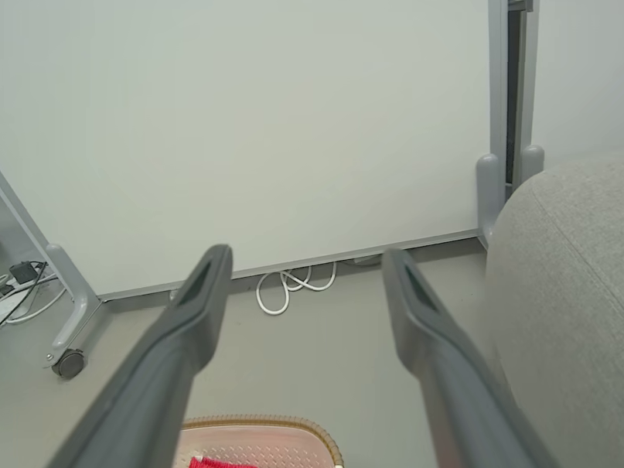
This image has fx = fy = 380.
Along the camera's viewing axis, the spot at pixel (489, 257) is 50 cm out.
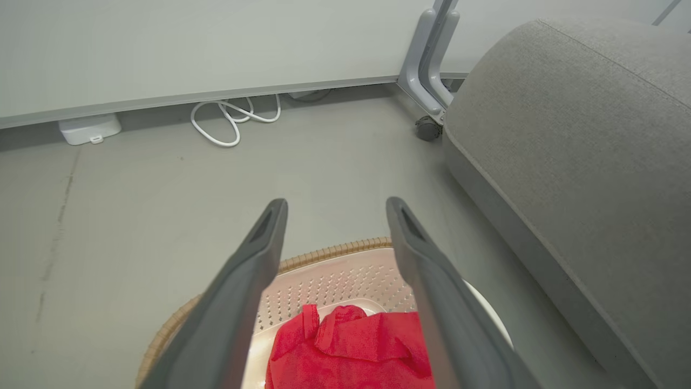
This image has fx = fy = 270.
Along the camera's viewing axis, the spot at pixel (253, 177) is 51 cm out.
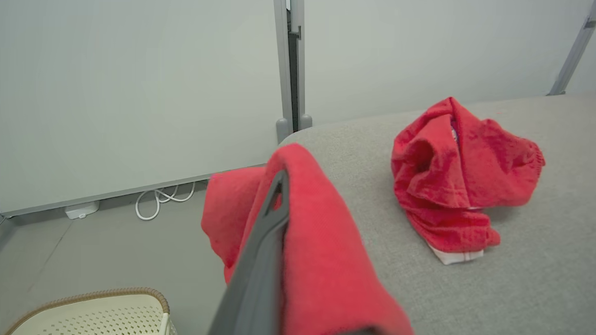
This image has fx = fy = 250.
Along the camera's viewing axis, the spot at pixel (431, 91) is 87 cm out.
